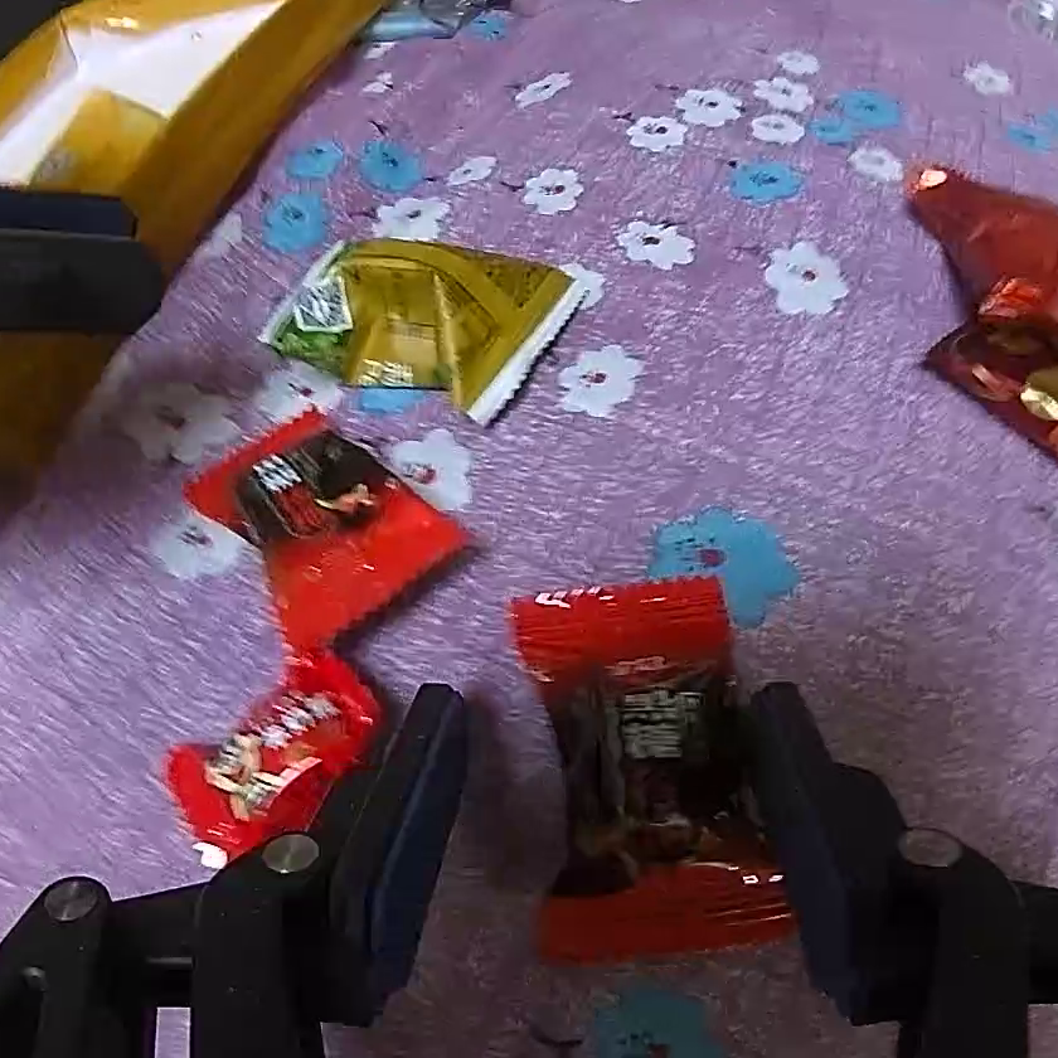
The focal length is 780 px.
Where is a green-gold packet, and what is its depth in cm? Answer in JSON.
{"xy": [435, 319], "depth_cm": 16.7}
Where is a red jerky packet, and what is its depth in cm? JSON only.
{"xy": [649, 760], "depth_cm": 11.2}
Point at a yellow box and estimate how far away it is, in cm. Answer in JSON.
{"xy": [170, 79], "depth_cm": 30.6}
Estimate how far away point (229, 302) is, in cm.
18.6
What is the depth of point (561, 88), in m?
0.252
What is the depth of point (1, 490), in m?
0.166
